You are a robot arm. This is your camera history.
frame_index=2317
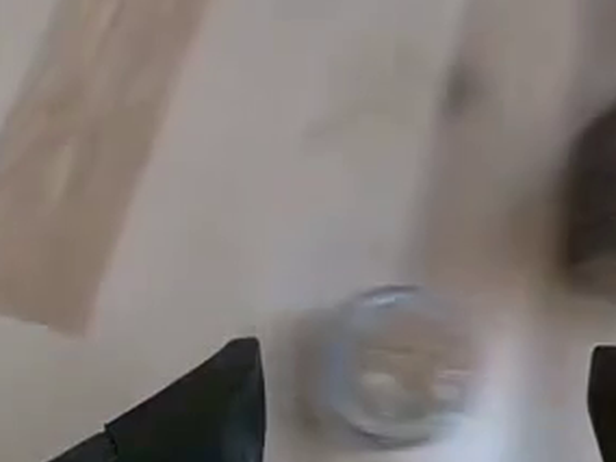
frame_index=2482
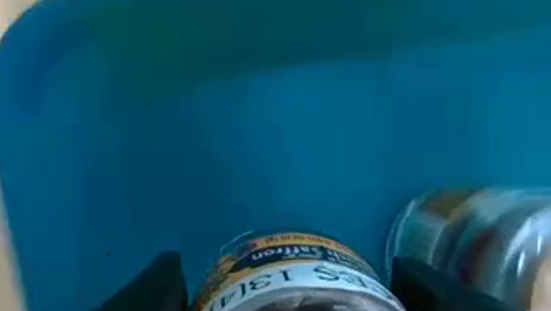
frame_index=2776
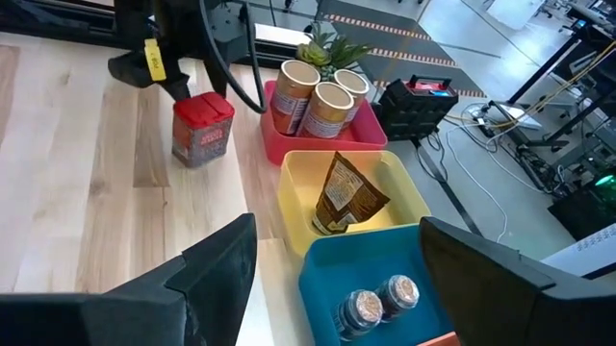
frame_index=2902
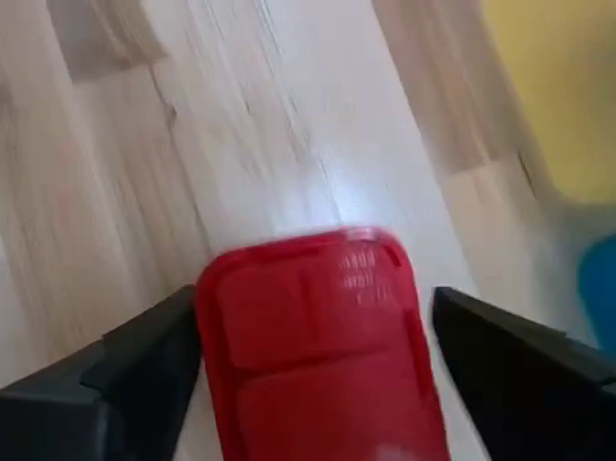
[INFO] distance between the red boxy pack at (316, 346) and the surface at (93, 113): 148 millimeters
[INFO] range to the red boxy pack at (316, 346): 85 millimeters
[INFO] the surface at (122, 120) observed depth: 174 millimeters
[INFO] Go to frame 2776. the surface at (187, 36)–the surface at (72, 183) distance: 214 millimeters
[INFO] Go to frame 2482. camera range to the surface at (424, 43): 163 millimeters
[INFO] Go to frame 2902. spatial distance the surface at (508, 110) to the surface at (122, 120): 171 millimeters
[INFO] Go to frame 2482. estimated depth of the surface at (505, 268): 113 millimeters
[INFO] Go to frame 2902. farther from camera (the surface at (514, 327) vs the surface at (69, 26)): The surface at (69, 26)
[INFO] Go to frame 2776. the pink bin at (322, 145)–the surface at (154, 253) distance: 258 millimeters
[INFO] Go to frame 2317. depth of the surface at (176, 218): 236 millimeters
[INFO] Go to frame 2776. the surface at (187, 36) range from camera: 337 millimeters
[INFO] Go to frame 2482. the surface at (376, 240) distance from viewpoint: 159 millimeters
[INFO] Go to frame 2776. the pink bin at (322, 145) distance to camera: 462 millimeters
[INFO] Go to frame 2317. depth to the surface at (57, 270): 227 millimeters
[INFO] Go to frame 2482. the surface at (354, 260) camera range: 96 millimeters
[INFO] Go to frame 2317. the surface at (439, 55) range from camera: 265 millimeters
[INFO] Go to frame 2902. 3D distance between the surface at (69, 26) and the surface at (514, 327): 204 millimeters
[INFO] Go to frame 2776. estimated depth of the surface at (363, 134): 543 millimeters
